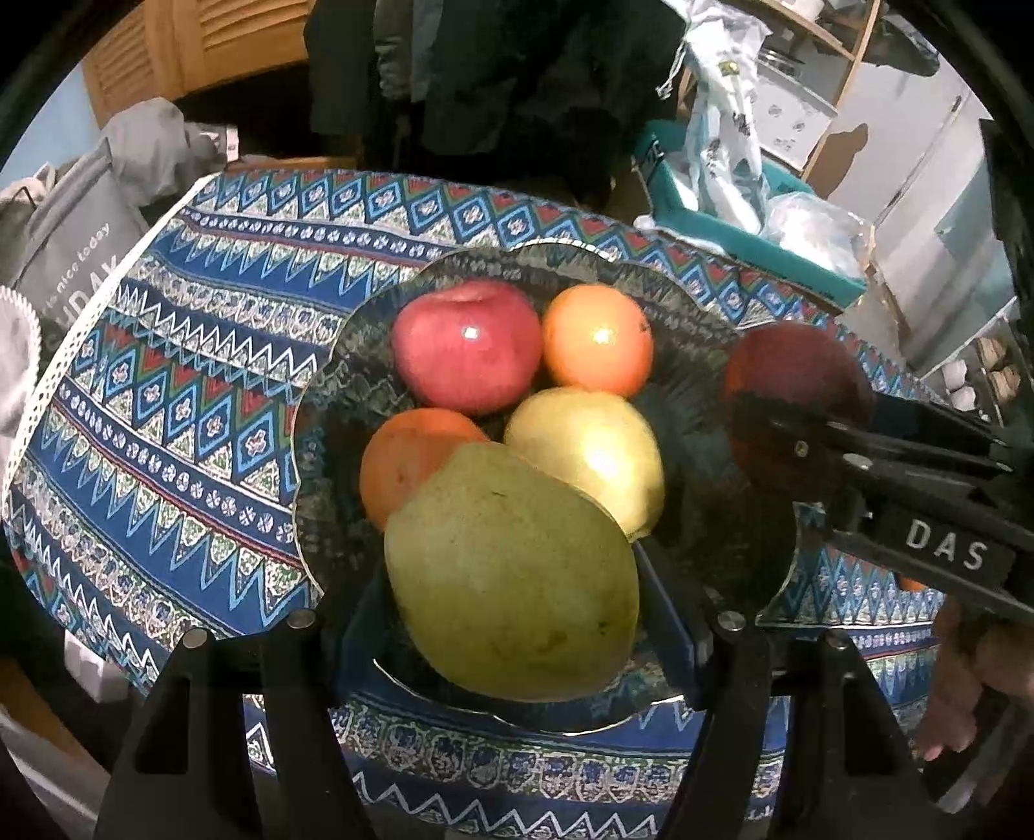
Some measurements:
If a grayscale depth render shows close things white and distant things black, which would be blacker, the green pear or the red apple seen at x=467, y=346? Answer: the red apple
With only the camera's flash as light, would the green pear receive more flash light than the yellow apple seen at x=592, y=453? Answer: yes
